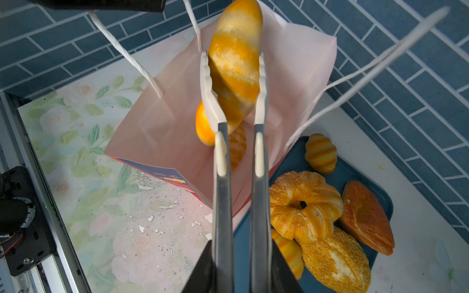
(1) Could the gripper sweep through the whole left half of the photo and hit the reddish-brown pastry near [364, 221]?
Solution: No.
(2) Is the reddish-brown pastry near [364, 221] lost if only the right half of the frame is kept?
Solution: No.
